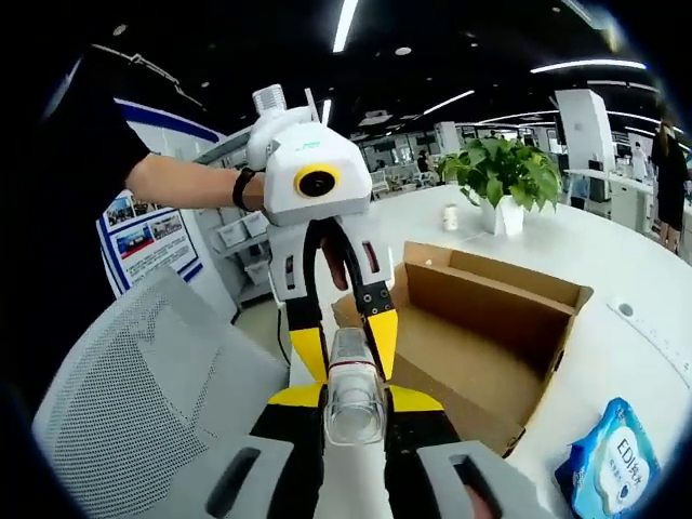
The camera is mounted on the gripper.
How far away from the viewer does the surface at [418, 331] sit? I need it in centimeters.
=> About 35.4 centimeters.
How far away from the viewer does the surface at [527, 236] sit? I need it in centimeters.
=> About 53.6 centimeters.
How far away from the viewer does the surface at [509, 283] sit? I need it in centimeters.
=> About 36.1 centimeters.
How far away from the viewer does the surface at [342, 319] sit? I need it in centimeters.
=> About 32.9 centimeters.
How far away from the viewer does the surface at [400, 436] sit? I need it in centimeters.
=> About 6.2 centimeters.
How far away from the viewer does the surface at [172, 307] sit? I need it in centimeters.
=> About 23.1 centimeters.
